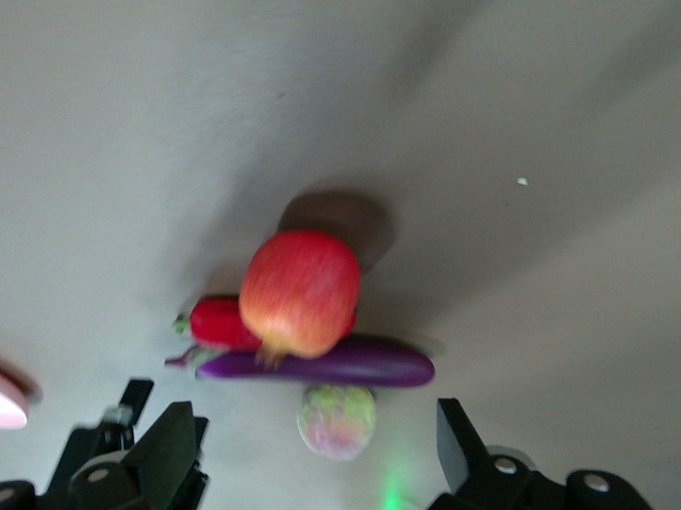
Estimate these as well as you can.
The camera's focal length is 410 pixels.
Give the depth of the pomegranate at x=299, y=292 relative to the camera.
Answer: That's 23.3 centimetres.
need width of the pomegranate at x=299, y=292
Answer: 7.0 centimetres wide.
